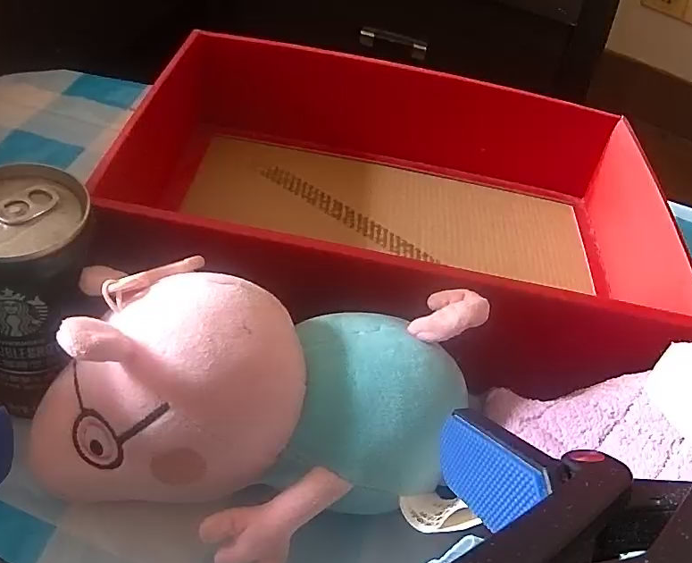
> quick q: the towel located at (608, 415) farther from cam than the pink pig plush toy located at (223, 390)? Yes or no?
yes
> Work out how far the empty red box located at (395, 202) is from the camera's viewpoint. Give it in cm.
40 cm
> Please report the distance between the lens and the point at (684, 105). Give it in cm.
116 cm
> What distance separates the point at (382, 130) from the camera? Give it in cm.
42 cm
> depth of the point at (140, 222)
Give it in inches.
10 in
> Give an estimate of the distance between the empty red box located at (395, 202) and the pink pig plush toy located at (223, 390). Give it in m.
0.23 m
